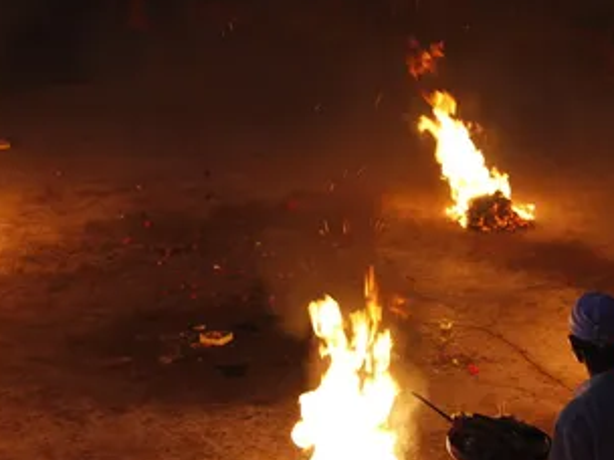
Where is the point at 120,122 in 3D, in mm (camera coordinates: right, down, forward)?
(-2549, -1475, 18109)

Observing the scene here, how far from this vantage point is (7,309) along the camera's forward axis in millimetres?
11695

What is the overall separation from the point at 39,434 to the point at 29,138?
27.4 feet

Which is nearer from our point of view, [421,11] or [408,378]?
[408,378]

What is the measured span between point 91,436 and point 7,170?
696cm

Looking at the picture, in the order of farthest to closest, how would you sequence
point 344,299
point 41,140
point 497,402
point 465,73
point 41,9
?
point 41,9 → point 465,73 → point 41,140 → point 344,299 → point 497,402

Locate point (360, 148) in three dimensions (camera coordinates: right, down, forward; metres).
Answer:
(0.68, -1.04, 17.09)

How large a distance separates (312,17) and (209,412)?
13.8 metres

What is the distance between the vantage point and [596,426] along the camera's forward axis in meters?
5.65

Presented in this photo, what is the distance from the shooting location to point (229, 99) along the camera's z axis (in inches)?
763

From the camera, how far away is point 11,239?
13.4 meters

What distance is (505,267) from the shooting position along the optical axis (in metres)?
13.0

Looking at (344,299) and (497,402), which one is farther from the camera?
(344,299)

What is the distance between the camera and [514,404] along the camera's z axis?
33.4 ft

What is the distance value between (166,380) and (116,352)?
2.19ft

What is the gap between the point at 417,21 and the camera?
22917 millimetres

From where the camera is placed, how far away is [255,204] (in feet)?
48.3

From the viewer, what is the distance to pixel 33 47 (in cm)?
2276

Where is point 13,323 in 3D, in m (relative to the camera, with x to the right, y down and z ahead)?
(-2.55, 0.81, 11.41)

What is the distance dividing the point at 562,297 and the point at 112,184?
5622 millimetres

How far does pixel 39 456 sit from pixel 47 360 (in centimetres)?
163

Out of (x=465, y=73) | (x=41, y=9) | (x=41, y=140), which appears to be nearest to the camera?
(x=41, y=140)
